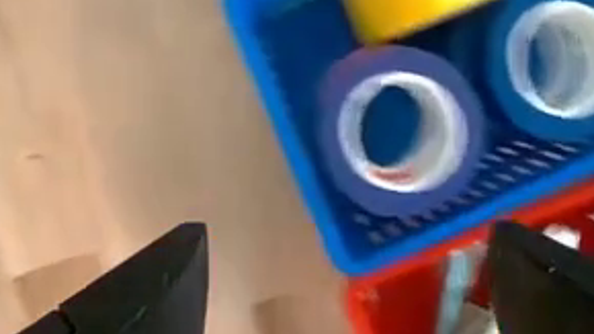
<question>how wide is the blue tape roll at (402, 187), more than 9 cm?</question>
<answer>No</answer>
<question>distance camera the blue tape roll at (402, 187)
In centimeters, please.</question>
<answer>24.2 cm</answer>
